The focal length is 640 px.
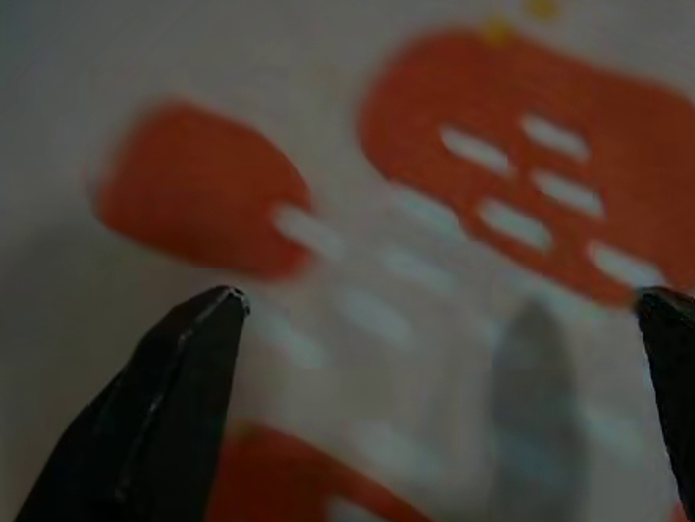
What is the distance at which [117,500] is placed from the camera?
0.220ft

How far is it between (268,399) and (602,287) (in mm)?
73

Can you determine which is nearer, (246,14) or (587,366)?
(587,366)

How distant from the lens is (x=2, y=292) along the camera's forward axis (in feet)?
0.490

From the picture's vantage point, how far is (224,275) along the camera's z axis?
0.143 meters

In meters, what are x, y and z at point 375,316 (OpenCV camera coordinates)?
(0.006, 0.011, 0.133)

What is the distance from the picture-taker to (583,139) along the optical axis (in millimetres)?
146

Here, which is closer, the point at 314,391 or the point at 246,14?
the point at 314,391

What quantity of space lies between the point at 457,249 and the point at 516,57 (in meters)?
0.058

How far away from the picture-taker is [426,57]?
0.163 metres

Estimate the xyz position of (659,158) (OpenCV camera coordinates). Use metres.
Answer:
(0.073, -0.024, 0.142)

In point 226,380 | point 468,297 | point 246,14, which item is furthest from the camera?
point 246,14

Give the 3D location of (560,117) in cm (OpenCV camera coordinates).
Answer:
(5.1, -3.5, 15.0)

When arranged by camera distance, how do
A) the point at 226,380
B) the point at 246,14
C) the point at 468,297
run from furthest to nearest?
the point at 246,14 > the point at 468,297 > the point at 226,380

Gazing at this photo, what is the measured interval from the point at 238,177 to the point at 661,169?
9.8cm

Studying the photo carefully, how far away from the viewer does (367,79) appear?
0.161 m

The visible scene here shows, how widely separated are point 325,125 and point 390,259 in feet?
0.130

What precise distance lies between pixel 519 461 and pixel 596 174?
0.067 meters

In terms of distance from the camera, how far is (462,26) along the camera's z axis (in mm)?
167

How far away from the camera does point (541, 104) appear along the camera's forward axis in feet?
0.497

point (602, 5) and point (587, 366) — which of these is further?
point (602, 5)

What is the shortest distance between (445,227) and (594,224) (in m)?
0.033

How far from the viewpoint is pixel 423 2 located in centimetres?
17.3
